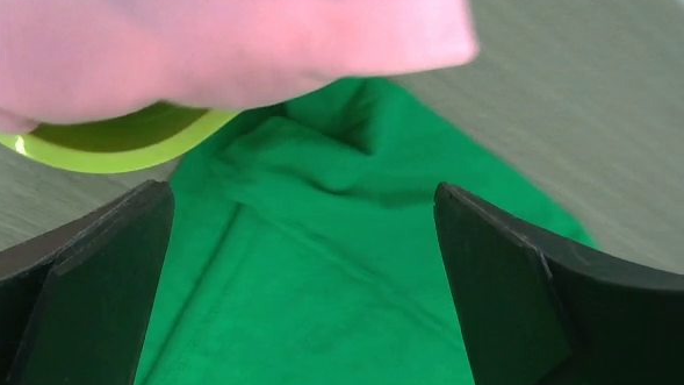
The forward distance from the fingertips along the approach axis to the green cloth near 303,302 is 23 millimeters.
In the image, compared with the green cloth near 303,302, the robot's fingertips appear higher.
